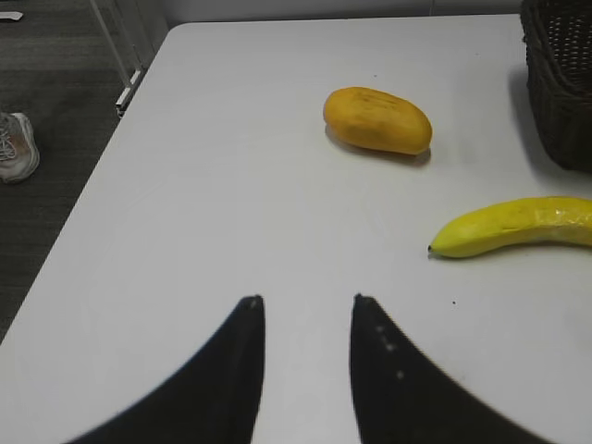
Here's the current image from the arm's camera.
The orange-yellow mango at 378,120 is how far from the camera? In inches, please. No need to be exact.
That's 16 in.
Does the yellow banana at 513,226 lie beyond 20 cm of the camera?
yes
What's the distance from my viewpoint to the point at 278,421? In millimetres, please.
Maybe 304 mm.
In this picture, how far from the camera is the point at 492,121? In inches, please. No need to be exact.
It's 18 in away.
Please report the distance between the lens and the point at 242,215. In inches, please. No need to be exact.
Maybe 16 in.
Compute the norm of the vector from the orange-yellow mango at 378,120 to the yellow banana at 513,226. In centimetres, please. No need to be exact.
It's about 15 cm.
